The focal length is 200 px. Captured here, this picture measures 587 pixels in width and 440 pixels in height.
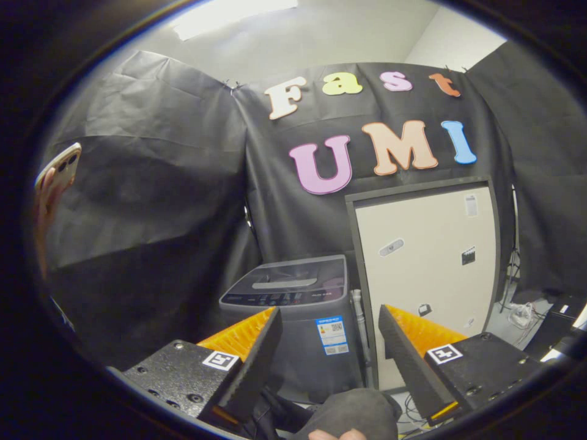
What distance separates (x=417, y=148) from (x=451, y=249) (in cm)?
61.6

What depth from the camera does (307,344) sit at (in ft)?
1.097

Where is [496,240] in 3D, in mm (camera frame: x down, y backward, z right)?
(47, -269, 440)

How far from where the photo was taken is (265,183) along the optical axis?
85.9 centimetres

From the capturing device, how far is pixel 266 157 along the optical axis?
863mm

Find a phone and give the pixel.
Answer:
(60,171)

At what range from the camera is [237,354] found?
75 millimetres

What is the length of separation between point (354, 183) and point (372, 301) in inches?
22.30

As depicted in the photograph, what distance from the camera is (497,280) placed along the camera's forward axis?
0.259m

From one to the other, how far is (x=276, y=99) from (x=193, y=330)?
121.6cm

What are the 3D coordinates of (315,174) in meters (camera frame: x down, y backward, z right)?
(-0.218, -0.812, 0.085)

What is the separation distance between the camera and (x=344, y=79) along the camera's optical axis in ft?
2.516

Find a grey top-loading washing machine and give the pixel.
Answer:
(296, 317)

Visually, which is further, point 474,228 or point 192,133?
point 192,133

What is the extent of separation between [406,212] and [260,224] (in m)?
0.646

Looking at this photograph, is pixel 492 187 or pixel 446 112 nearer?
pixel 492 187

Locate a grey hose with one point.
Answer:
[362,333]

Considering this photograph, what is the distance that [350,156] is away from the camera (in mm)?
772

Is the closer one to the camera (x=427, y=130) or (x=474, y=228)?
(x=474, y=228)

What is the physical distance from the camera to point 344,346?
318 mm
